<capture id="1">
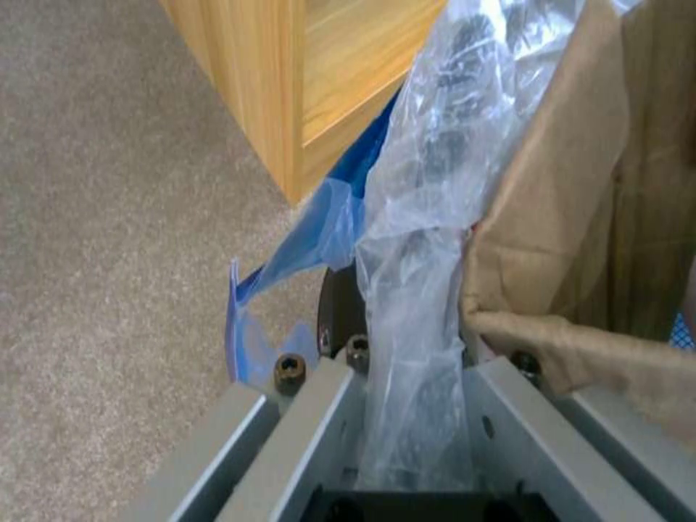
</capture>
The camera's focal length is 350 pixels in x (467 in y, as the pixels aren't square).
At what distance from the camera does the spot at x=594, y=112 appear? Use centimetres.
11.5 cm.

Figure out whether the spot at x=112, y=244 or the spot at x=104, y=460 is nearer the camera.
The spot at x=104, y=460.

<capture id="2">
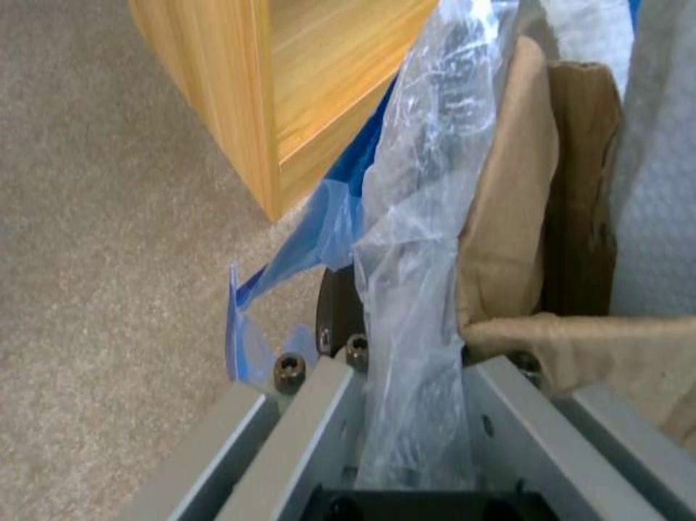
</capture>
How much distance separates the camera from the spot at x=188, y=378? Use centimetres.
42.5 cm.

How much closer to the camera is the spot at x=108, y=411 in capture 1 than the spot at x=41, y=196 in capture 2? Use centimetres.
8.4 cm.

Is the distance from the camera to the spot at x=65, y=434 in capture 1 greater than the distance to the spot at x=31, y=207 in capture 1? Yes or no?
No.

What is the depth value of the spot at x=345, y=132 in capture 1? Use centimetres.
48.6 cm.

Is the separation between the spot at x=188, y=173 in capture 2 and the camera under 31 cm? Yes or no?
No.

